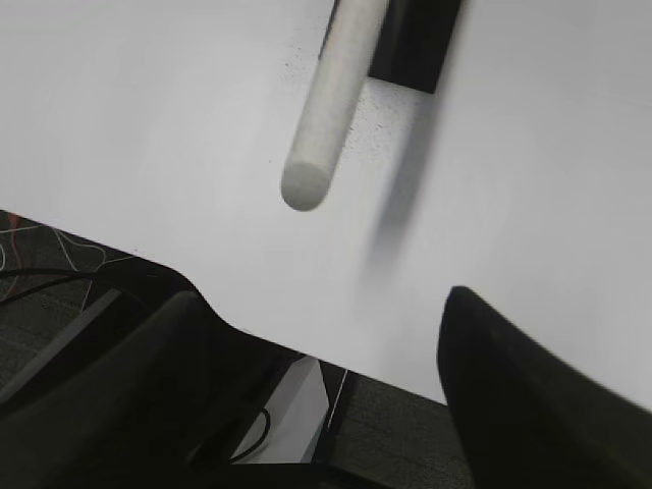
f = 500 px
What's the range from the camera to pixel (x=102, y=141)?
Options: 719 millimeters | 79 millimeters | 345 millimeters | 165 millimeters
345 millimeters
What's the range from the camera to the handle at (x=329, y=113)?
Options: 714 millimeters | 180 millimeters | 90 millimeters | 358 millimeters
180 millimeters
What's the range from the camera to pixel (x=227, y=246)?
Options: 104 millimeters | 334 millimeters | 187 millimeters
334 millimeters
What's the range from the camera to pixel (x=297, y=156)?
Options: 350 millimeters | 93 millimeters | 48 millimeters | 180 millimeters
180 millimeters
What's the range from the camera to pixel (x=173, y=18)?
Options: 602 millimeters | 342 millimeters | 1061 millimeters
342 millimeters
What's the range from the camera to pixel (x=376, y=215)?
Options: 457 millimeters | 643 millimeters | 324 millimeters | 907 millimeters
324 millimeters
